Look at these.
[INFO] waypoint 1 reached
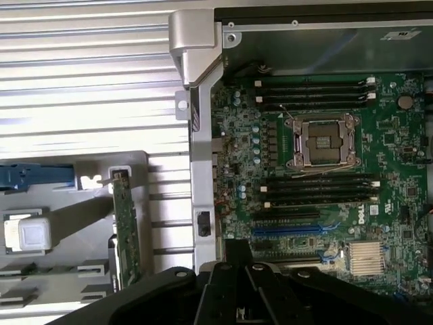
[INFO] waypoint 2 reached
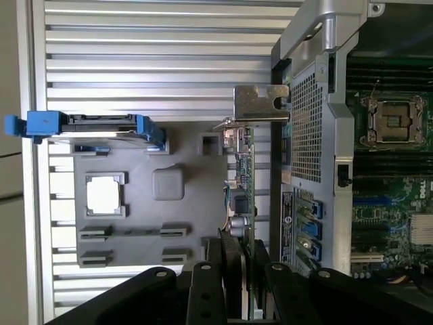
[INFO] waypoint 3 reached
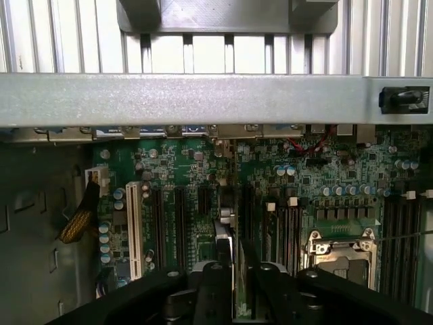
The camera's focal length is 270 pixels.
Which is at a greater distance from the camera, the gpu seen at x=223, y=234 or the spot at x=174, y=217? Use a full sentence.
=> As for the gpu seen at x=223, y=234 and the spot at x=174, y=217, the farther away is the spot at x=174, y=217.
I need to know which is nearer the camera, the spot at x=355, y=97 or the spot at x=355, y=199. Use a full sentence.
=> Of the spot at x=355, y=97 and the spot at x=355, y=199, the camera is closer to the spot at x=355, y=97.
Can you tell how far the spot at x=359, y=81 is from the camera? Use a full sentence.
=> In this image, the depth of the spot at x=359, y=81 is roughly 4 inches.
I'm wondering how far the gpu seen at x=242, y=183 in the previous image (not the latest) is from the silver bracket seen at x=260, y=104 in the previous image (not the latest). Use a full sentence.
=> Between the silver bracket seen at x=260, y=104 in the previous image (not the latest) and the gpu seen at x=242, y=183 in the previous image (not the latest), the distance is 2 inches.
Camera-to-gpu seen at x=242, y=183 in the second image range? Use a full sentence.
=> The gpu seen at x=242, y=183 in the second image is at a depth of 7 inches.
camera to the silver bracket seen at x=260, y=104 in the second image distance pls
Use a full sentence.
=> From the lens, the silver bracket seen at x=260, y=104 in the second image is about 5 inches away.
